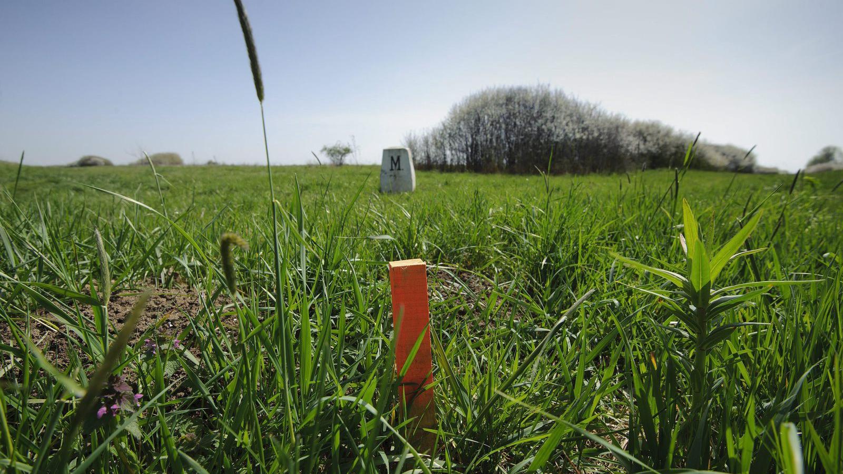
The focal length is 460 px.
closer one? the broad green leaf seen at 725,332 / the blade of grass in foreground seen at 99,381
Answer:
blade of grass in foreground
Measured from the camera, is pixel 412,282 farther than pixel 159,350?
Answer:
No.
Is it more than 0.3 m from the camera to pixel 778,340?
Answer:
Yes.
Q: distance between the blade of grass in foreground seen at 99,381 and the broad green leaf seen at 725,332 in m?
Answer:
0.623
